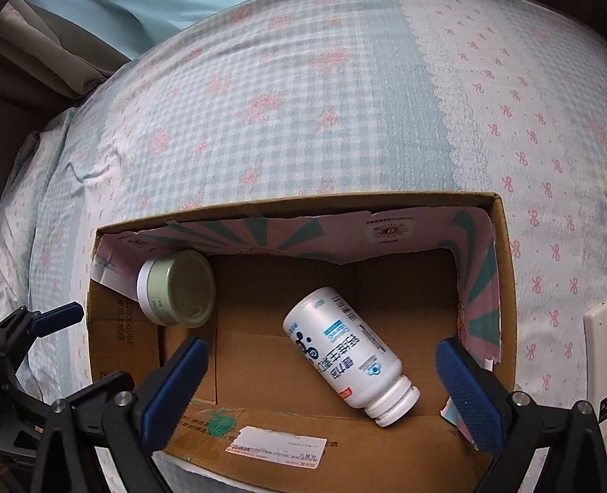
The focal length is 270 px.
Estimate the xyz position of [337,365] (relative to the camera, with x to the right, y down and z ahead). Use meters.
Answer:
(0.022, 0.078, 0.164)

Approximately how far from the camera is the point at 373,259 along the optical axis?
0.211 metres

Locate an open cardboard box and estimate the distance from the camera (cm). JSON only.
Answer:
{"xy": [507, 272], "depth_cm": 10.0}

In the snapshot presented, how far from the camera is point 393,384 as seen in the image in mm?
149

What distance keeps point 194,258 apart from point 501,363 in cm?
23.5

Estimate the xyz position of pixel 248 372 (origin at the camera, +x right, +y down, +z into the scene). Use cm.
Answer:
(-5.2, 11.3, 22.3)

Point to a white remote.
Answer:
(604,355)

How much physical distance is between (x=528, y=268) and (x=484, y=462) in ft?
0.538

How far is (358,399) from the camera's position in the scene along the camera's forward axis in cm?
15.6

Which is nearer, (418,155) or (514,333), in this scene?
(514,333)

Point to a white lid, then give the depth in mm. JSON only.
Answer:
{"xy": [143, 288], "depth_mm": 203}

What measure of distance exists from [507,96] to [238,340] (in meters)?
0.385

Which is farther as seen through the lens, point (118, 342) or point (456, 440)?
point (118, 342)

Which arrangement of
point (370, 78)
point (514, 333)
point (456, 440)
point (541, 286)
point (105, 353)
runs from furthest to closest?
1. point (370, 78)
2. point (105, 353)
3. point (541, 286)
4. point (456, 440)
5. point (514, 333)

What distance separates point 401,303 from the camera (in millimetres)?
198

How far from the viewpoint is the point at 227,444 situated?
0.489 ft

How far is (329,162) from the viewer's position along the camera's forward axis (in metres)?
0.246

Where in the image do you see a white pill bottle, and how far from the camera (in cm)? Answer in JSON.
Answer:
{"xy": [348, 353], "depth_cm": 16.1}

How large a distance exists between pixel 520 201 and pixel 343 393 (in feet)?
0.730

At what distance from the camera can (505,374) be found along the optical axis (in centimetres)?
9.0

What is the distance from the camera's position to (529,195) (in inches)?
7.09
